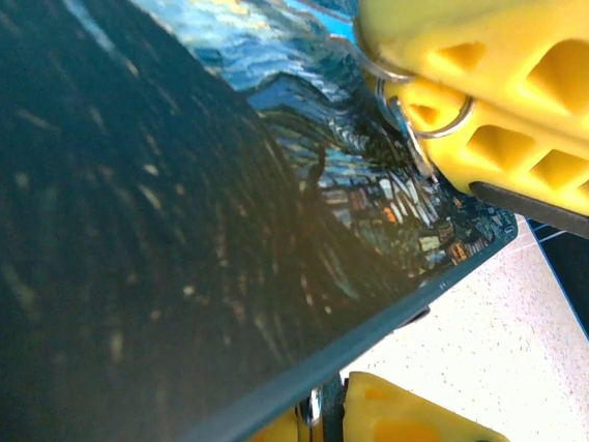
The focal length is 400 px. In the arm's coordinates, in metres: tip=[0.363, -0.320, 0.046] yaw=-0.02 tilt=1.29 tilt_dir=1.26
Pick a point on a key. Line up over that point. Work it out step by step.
Key: at (412, 135)
Where the gripper would land: (237, 424)
Error right in the image ≈ -0.025 m, ignoring height (the point only appears right of the landing spot because of the viewpoint)
Error up in the image ≈ 0.029 m
Image right, in the arm's axes = (cos(yaw), sin(yaw)) = (cos(-0.02), sin(-0.02)) = (1.000, -0.020)
Image up, in the arm's axes = (-sin(yaw), cos(yaw)) = (0.020, 1.000)
Move = error right × image right + error up × image up = -0.025 × (1.000, -0.020) + 0.029 × (0.020, 1.000) = (-0.024, 0.030) m
Target = tip + move = (0.363, -0.320) + (-0.024, 0.030) = (0.339, -0.290) m
Distance to move = √((-0.024)² + 0.030²) = 0.038 m
Lined up before moving (within 0.02 m)? 0.038 ≥ 0.02, so no
